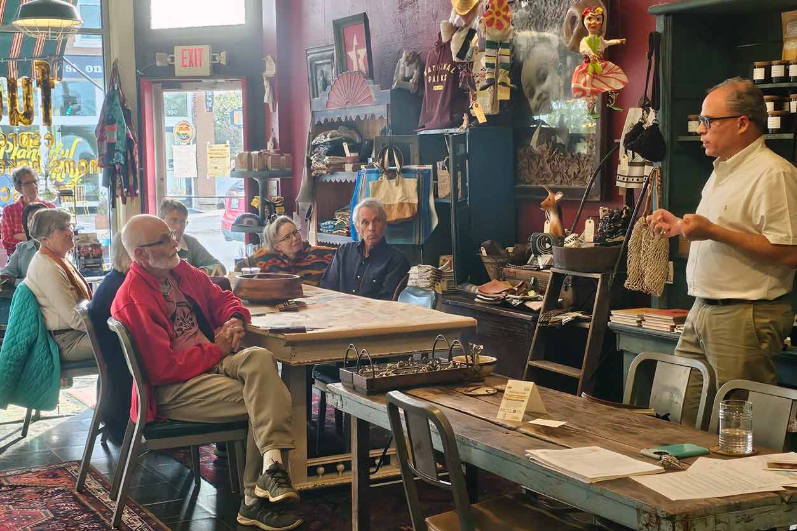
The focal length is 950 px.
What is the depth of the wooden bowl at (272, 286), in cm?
523.0
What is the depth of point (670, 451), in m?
2.52
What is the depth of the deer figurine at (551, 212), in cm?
569.5
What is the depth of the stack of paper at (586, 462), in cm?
242.0
